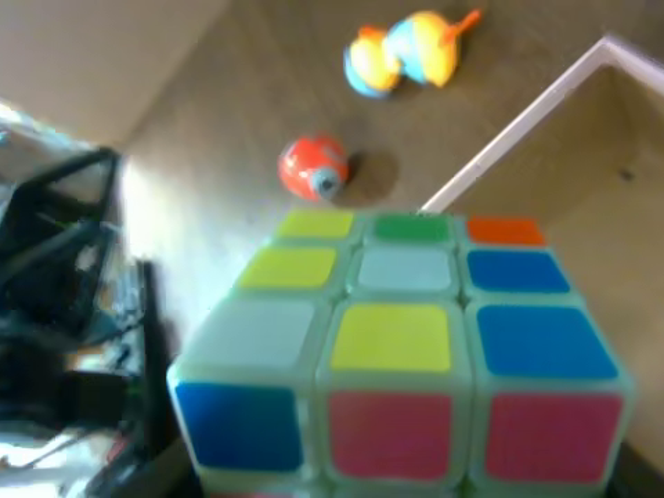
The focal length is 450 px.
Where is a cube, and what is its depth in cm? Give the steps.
Pixel: (394, 382)
Endpoints: (317, 391), (470, 395)
Size in pixels = √((470 - 317)² + (395 - 391)²) = 153 px
True size ≈ 1.9 cm
Distance from the camera = focal length × true size / size in pixels = 450 × 1.9 / 153 = 5.6 cm
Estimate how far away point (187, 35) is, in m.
0.751
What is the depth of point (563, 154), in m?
0.228
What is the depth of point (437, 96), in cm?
38.5
